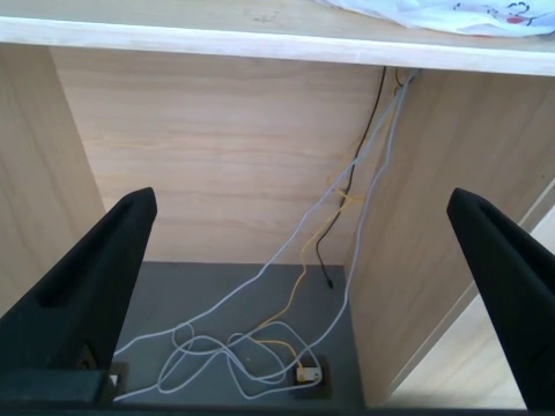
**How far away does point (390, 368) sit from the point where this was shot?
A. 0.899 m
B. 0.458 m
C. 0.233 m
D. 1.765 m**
A. 0.899 m

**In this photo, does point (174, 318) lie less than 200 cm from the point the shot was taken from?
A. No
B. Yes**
B. Yes

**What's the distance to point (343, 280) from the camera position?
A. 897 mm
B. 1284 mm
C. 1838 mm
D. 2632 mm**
B. 1284 mm

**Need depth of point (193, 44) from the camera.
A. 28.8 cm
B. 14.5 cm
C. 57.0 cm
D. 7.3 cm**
A. 28.8 cm

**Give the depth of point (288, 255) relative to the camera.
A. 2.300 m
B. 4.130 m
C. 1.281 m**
C. 1.281 m

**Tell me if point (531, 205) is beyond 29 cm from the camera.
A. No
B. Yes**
B. Yes

